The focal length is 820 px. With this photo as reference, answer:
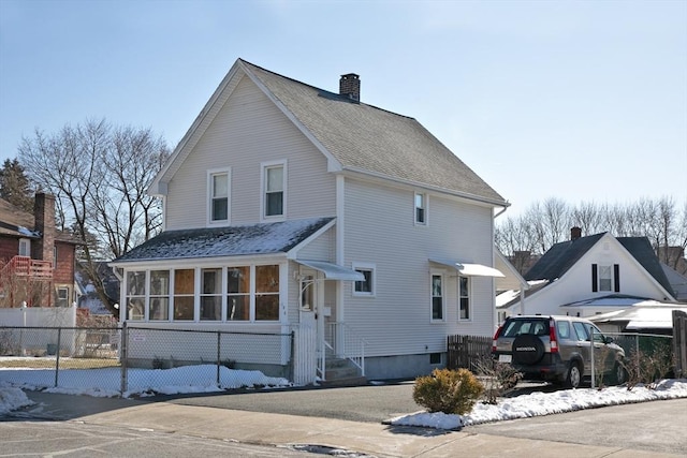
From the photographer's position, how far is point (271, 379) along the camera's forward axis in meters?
19.7

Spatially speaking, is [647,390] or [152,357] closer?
[647,390]

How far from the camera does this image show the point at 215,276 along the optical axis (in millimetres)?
23141

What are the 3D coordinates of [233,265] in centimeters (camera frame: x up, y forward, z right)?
(-99, 2241, -299)

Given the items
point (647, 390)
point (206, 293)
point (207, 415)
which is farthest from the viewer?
point (206, 293)

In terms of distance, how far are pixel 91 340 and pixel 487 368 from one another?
857 inches

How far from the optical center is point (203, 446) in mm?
11328

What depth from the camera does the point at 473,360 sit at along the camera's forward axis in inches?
1030

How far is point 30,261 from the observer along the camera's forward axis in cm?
4159

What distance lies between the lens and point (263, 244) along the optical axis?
22125 mm

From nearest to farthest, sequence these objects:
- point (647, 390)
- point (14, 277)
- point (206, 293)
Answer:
point (647, 390), point (206, 293), point (14, 277)

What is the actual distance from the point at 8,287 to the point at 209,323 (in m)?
18.7

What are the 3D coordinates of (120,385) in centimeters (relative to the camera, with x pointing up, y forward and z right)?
(-334, 1753, -474)

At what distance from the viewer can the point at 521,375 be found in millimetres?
16906

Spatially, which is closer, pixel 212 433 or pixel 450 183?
pixel 212 433

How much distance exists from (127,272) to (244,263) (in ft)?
16.0

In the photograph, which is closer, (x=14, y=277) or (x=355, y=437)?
(x=355, y=437)

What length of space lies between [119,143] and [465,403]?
3561 centimetres

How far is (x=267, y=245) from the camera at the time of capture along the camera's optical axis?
71.8 ft

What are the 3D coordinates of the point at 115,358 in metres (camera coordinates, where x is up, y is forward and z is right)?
(-4.45, 28.25, -7.82)

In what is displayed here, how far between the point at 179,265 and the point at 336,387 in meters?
6.41

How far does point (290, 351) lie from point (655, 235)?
6177cm

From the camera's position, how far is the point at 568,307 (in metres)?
41.2
